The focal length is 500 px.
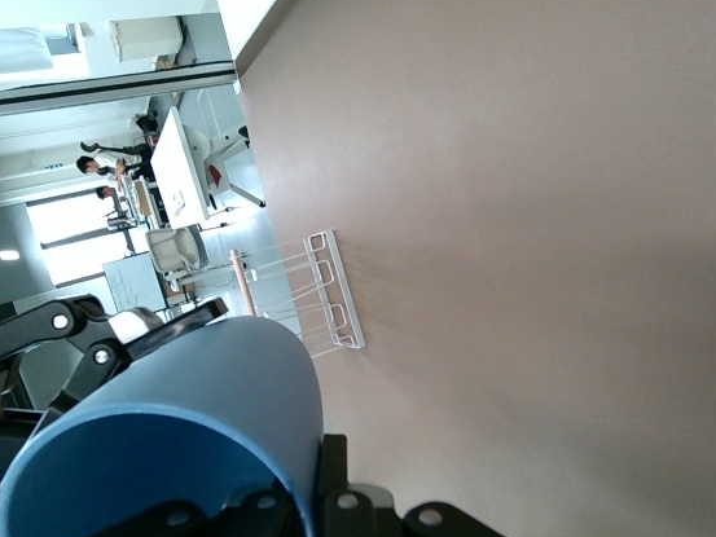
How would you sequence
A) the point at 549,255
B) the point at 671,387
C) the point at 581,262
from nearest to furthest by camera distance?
the point at 671,387, the point at 581,262, the point at 549,255

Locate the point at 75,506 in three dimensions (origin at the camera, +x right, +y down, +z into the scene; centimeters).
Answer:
(-7.7, 6.5, 13.3)

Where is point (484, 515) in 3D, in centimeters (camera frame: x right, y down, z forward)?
(18.8, 36.6, 72.8)

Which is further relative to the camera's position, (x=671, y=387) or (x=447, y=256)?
(x=447, y=256)

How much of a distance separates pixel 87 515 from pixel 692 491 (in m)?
0.461

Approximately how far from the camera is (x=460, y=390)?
691mm

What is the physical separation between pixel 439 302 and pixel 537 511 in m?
0.286

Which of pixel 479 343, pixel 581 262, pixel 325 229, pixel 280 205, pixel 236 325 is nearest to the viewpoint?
pixel 236 325

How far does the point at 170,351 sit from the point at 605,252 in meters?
0.386

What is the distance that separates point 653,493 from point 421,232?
1.250 ft

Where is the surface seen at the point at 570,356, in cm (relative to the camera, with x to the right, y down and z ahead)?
(20.8, 8.6, 48.9)

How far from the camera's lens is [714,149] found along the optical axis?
0.326 meters

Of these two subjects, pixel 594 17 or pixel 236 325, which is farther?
pixel 594 17

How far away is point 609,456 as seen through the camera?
48.0 cm

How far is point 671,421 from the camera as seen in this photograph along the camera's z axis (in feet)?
1.340

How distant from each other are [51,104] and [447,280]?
2.954ft

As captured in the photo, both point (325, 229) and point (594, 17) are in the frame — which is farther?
point (325, 229)

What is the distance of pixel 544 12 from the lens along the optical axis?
0.409m

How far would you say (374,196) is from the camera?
0.749 meters

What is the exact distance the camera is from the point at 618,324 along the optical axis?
42.9 cm

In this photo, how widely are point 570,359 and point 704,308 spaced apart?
5.88 inches

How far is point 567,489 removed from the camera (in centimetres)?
54.5

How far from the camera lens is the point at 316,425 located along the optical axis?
148 millimetres
